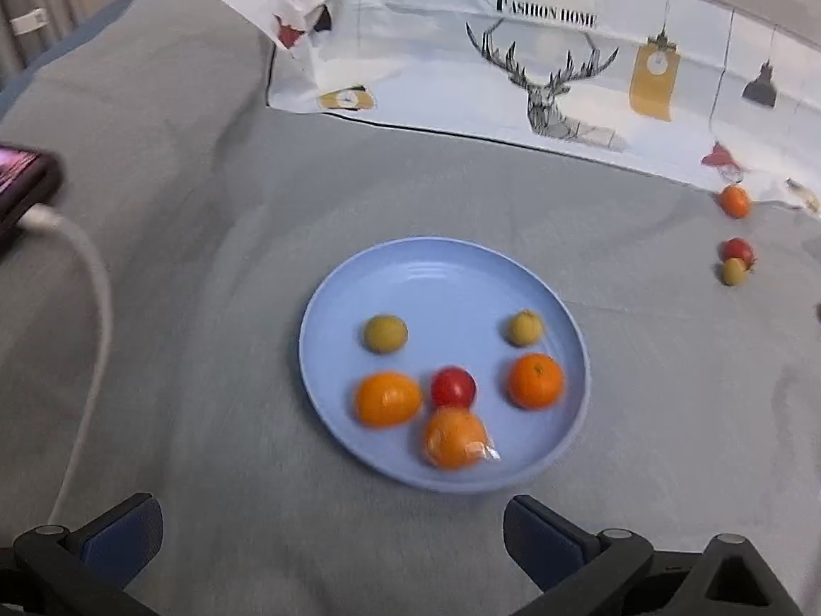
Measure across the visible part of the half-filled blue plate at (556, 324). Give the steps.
Actual span ≈ 19.0 cm
Edges: (305, 309), (580, 420)
Span in pixels = √((580 − 305)² + (420 − 309)²) = 297 px
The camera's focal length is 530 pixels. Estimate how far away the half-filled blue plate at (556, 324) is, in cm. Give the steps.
Depth = focal length × actual span / span in pixels = 530 × 19.0 / 297 = 33.9 cm
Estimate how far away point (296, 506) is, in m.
0.30
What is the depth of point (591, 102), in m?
0.52
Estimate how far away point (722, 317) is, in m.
0.37
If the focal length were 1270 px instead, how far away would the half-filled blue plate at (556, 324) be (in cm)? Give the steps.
Depth = focal length × actual span / span in pixels = 1270 × 19.0 / 297 = 81.2 cm
